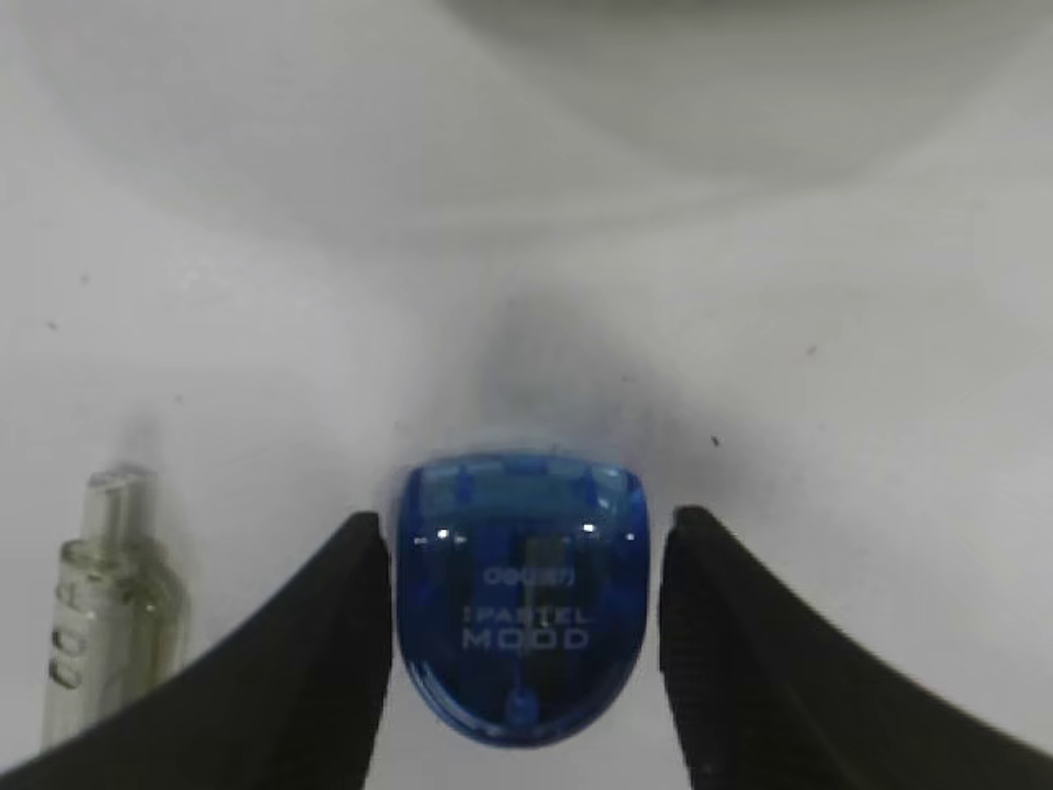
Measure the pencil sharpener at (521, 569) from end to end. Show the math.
Physical span ≈ 4.3 cm
Edge pixels: (521, 451), (521, 748)
Apparent span = 748 − 451 = 297 px
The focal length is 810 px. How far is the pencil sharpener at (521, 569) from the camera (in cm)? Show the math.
Depth = focal length × physical span ÷ apparent span = 810 × 4.3 ÷ 297 = 11.7 cm
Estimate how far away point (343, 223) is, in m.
0.126
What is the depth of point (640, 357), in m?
0.130
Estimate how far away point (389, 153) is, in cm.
12.5
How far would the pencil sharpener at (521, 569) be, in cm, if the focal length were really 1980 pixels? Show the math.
Depth = focal length × physical span ÷ apparent span = 1980 × 4.3 ÷ 297 = 28.7 cm
